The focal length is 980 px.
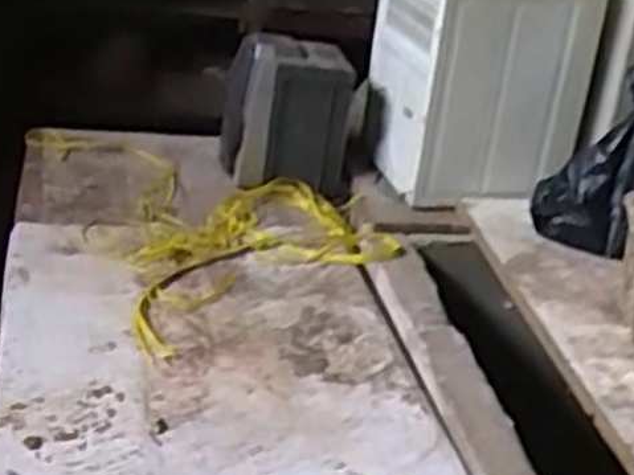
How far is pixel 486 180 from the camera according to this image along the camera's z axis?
174.5 centimetres

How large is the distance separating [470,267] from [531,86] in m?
0.329

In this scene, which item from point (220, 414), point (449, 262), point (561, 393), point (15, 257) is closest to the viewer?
point (220, 414)

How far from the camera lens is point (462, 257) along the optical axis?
5.577 feet

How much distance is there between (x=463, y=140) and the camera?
5.649 ft

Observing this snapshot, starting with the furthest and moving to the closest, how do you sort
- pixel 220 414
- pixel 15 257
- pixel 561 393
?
pixel 15 257 → pixel 561 393 → pixel 220 414

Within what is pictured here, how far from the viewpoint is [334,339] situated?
1.386 meters

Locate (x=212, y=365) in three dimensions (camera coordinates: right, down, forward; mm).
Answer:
(-138, 170, 1285)

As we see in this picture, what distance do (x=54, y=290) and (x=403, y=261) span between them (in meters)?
0.553

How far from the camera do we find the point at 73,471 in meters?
1.060

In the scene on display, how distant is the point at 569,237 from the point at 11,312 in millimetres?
896

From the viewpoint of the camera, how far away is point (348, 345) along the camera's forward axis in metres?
1.373

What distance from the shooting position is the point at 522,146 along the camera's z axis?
5.763 ft

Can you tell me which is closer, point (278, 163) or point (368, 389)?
point (368, 389)

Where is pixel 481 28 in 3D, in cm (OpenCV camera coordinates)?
(26.9, -34.3, 163.6)

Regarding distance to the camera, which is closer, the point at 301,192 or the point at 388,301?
the point at 388,301

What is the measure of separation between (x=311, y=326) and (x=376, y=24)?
2.374 ft

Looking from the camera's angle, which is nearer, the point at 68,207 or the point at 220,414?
the point at 220,414

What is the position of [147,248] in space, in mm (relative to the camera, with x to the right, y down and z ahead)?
(-271, 17, 1554)

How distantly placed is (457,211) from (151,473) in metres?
0.834

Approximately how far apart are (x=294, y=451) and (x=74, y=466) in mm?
252

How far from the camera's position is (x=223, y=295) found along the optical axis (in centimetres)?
145.2

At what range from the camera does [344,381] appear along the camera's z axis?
4.248 feet
